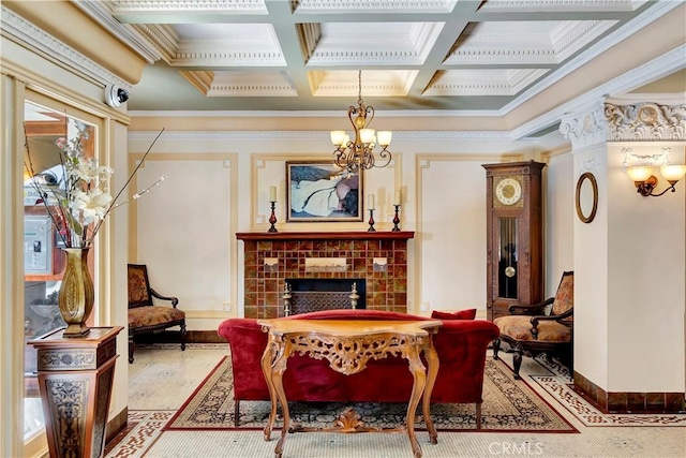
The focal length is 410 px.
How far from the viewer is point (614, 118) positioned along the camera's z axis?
3186mm

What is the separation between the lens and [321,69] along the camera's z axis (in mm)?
3615

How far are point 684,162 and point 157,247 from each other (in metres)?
5.56

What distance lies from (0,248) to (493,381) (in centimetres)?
386

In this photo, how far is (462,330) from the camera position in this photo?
9.16ft

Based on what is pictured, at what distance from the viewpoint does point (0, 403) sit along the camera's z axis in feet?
6.07

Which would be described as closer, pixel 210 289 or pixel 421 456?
pixel 421 456

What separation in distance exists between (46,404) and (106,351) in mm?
343

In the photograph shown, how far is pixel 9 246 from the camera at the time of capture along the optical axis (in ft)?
6.22

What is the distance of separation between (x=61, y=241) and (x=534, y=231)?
14.9ft

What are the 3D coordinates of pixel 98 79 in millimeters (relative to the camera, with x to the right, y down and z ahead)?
(-1547, -941, 2561)

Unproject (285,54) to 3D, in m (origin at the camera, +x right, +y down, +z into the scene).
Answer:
(-0.47, -1.42, 3.30)

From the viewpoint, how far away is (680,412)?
3207mm

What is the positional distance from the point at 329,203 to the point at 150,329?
2.55 meters

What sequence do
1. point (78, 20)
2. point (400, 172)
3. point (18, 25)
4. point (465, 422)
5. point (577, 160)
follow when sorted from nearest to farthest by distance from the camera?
1. point (18, 25)
2. point (78, 20)
3. point (465, 422)
4. point (577, 160)
5. point (400, 172)

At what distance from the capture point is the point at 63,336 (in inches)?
81.7

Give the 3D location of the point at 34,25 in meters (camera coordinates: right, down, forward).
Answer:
(-1.51, -1.00, 1.98)

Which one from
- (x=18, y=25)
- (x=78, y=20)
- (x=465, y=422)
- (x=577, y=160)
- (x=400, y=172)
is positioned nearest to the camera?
(x=18, y=25)

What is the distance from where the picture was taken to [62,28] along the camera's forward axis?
2.15 metres

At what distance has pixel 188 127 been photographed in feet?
16.9

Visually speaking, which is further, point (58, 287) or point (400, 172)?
point (400, 172)

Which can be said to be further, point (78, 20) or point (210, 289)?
point (210, 289)

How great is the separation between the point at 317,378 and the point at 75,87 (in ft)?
7.85
